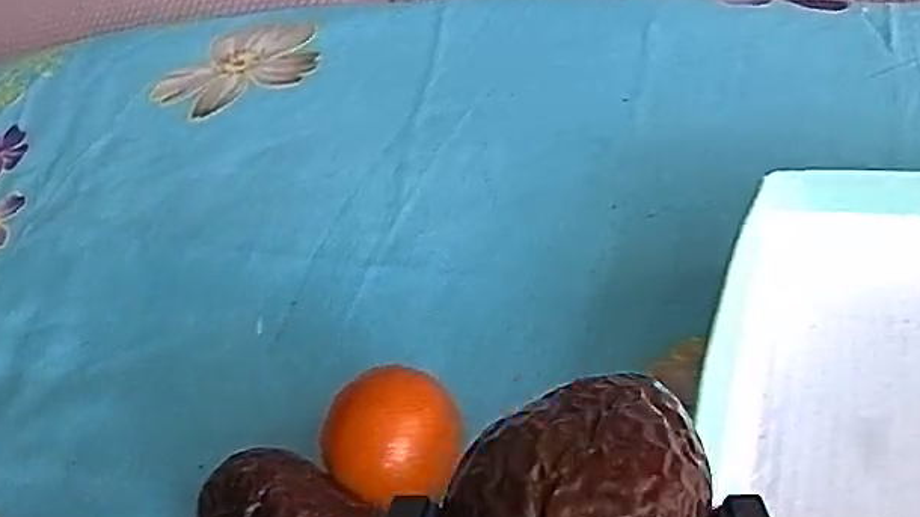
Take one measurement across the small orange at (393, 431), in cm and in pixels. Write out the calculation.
True span ≈ 3.4 cm
Endpoints: (370, 504), (414, 369)
Span in the image = √((414 − 370)² + (504 − 369)²) = 142 px
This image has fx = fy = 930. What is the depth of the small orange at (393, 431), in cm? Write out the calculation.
Distance from the camera = focal length × true span / span in the image = 930 × 3.4 / 142 = 22.3 cm
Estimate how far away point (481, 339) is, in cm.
26.2
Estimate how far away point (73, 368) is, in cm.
28.5
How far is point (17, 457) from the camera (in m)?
0.257
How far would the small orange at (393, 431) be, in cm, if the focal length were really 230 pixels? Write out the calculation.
Distance from the camera = focal length × true span / span in the image = 230 × 3.4 / 142 = 5.5 cm
